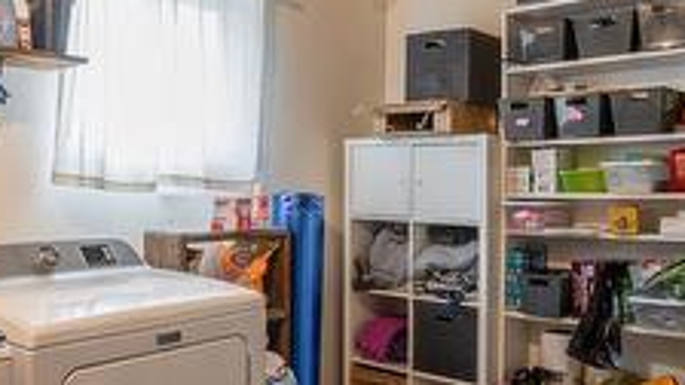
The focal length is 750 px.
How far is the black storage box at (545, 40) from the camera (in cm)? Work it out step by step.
Edges: (507, 40), (573, 40)
Physical size ~ 29.0 cm
Apparent size = 573 - 507 = 66 px
Distance = focal length * physical size / apparent size = 750 * 29.0 / 66 = 329.5 cm
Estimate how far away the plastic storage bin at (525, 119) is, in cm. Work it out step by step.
Edges: (501, 118), (555, 118)
Physical size ~ 23.6 cm
Apparent size = 555 - 501 = 54 px
Distance = focal length * physical size / apparent size = 750 * 23.6 / 54 = 327.8 cm
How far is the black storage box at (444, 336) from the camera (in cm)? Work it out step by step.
Edges: (448, 301), (448, 378)
Physical size ~ 35.8 cm
Apparent size = 378 - 301 = 77 px
Distance = focal length * physical size / apparent size = 750 * 35.8 / 77 = 348.7 cm
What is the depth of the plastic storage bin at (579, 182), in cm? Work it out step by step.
Edges: (558, 182), (606, 180)
Physical size ~ 20.6 cm
Apparent size = sqrt((606 - 558)**2 + (182 - 180)**2) = 48 px
Distance = focal length * physical size / apparent size = 750 * 20.6 / 48 = 321.9 cm
